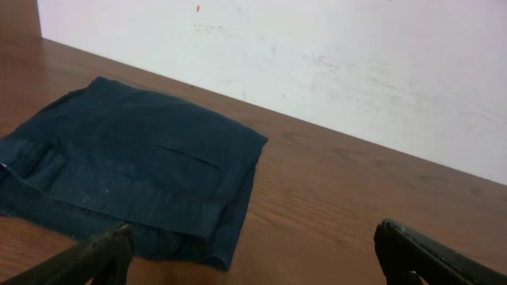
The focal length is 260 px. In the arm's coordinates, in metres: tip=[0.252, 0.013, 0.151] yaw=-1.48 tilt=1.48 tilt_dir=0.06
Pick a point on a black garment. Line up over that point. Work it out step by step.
Black garment: pixel (123, 154)
Going straight down, the gripper lands: below the image
Gap right in the image ≈ -0.112 m
Gap up in the image ≈ 0.169 m
Image right, in the arm's axes = (cos(yaw), sin(yaw)) = (cos(-1.48), sin(-1.48)) = (0.091, -0.996)
Image up, in the arm's axes = (-sin(yaw), cos(yaw)) = (0.996, 0.091)
Move = gap right · image right + gap up · image up = -0.112 · (0.091, -0.996) + 0.169 · (0.996, 0.091) = (0.158, 0.127) m
New position = tip + move = (0.252, 0.013) + (0.158, 0.127) = (0.410, 0.140) m
Length of the move = √(0.158² + 0.127²) = 0.203 m
Lined up before the move (within 0.02 m)? 0.203 ≥ 0.02, so no
